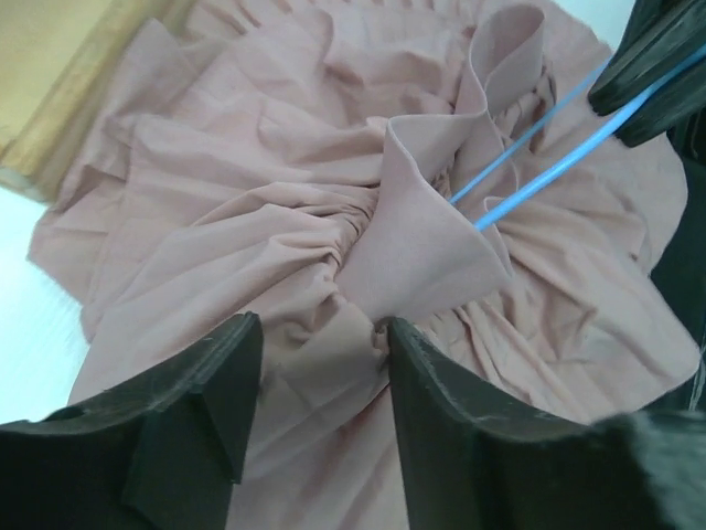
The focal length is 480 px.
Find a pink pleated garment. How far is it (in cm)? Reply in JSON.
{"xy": [297, 127], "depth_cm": 29.2}
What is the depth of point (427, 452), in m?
0.081
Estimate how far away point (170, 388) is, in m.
0.086
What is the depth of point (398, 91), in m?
0.299
